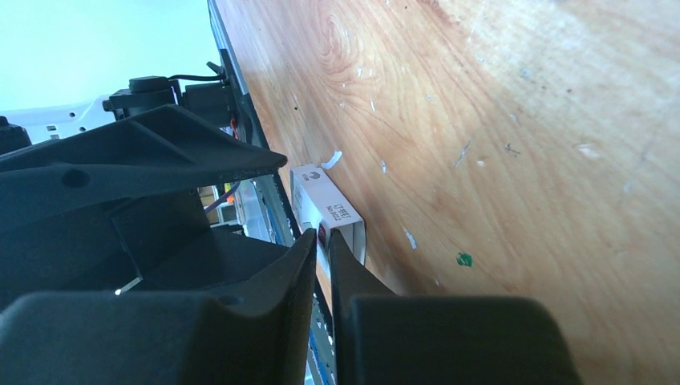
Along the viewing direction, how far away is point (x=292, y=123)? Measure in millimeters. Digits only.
231
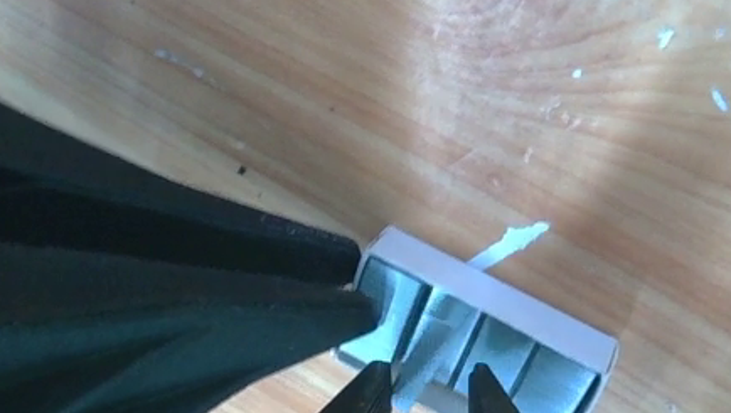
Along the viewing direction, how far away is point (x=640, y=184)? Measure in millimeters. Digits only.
130
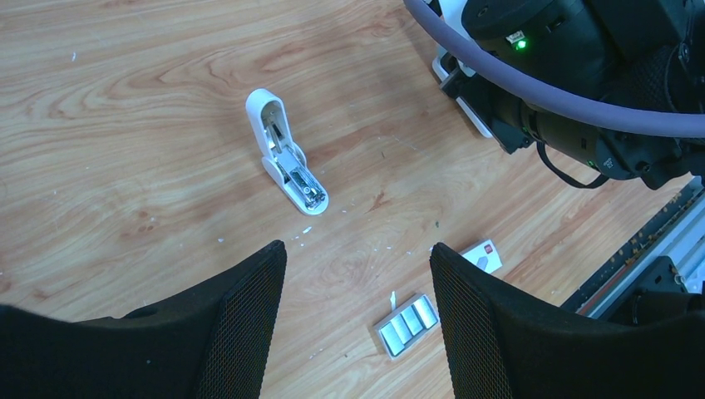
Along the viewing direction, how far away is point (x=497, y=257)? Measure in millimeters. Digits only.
360
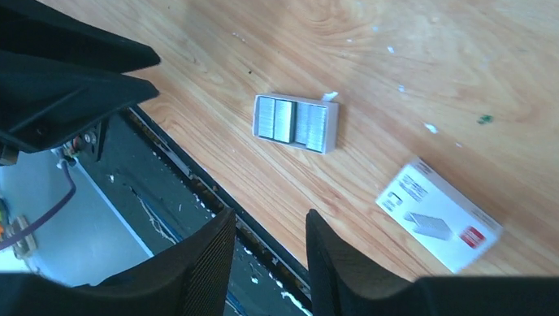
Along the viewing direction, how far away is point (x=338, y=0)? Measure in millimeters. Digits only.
198
